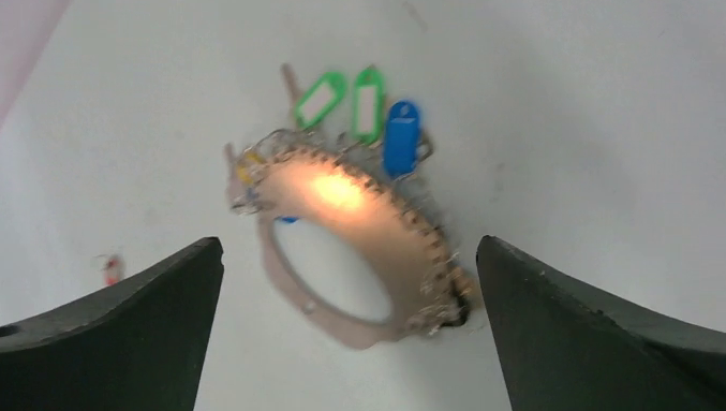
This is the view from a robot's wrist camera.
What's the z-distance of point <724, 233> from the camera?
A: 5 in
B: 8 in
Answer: B
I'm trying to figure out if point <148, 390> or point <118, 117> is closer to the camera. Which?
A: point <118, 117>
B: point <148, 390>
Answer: B
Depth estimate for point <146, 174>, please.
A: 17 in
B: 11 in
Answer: A
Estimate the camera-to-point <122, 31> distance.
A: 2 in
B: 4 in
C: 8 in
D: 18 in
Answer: D
